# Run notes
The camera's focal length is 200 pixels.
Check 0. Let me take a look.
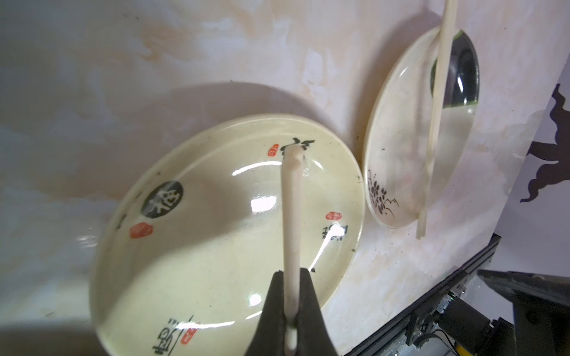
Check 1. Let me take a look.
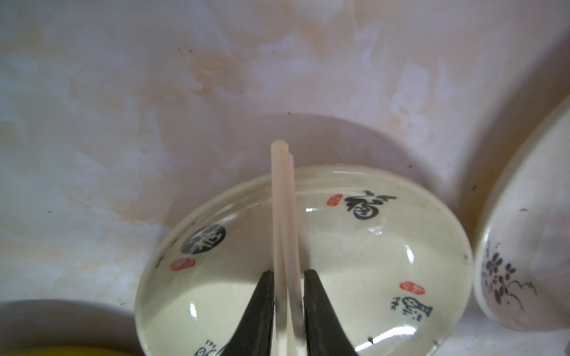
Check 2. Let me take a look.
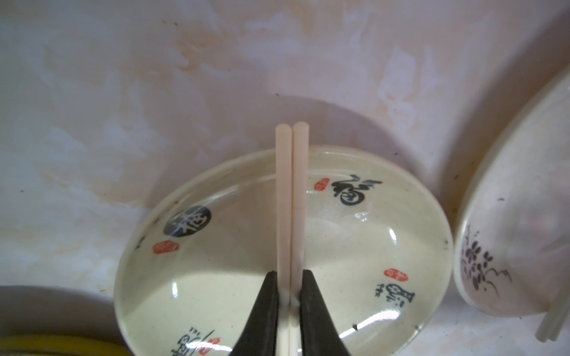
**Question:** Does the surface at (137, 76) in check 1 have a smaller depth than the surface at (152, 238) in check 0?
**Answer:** yes

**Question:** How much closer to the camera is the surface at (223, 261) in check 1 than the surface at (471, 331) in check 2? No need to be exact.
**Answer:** 7 cm

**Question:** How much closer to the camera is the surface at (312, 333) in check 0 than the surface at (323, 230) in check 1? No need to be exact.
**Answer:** 3 cm

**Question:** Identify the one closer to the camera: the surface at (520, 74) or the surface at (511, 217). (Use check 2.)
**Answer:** the surface at (520, 74)

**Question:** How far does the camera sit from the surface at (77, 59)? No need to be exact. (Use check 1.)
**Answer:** 6 cm

